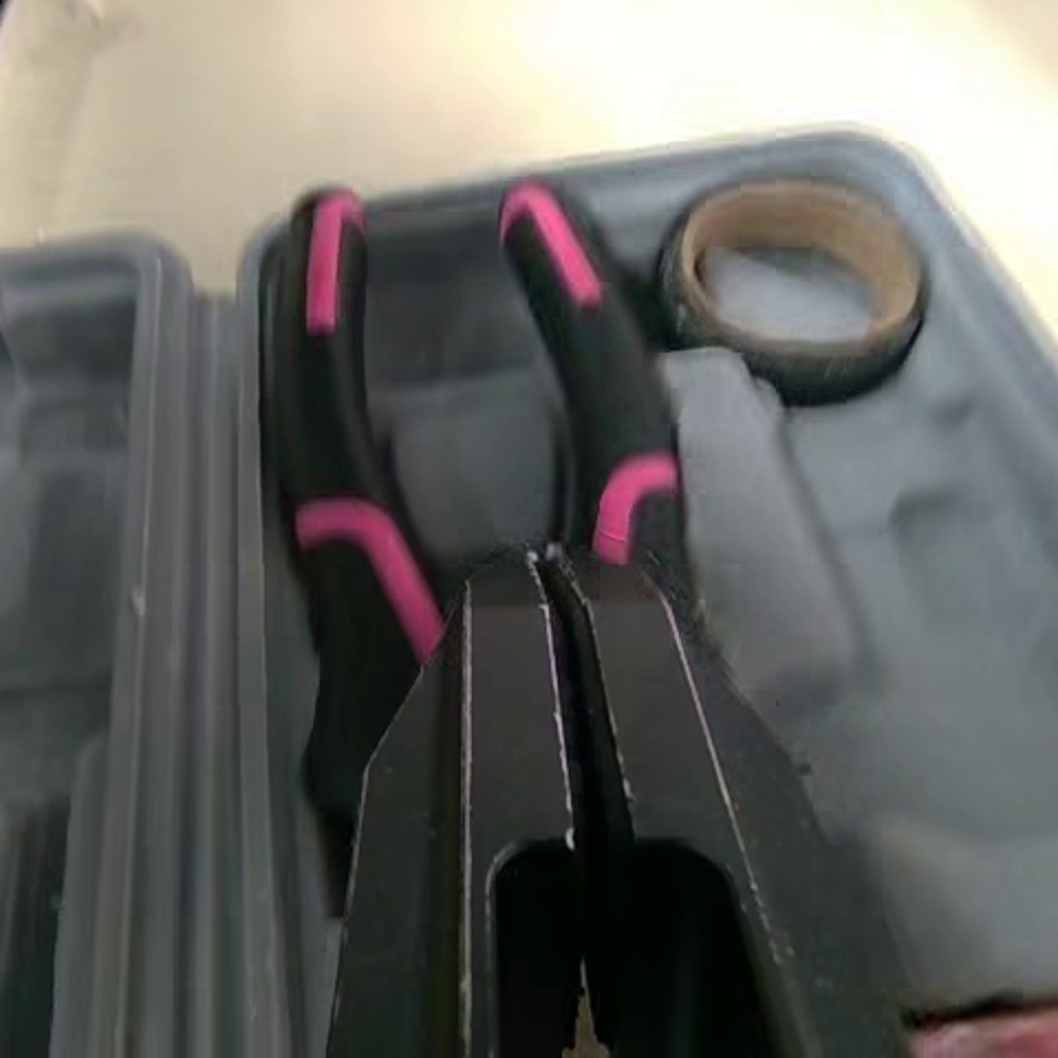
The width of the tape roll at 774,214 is 4 cm.
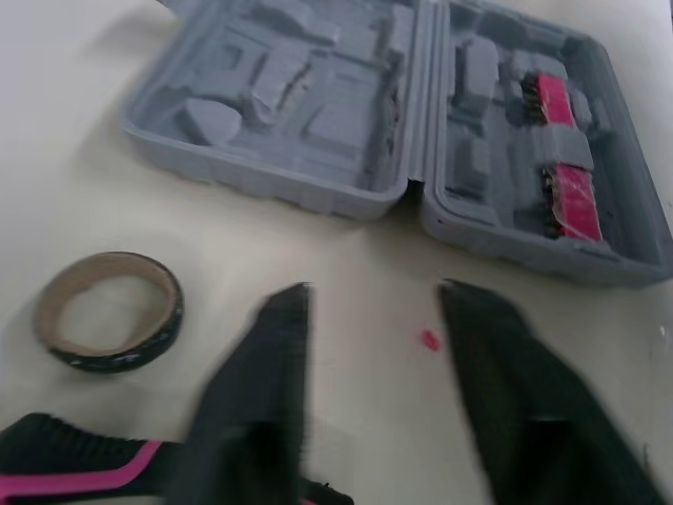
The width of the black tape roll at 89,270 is 4 cm.
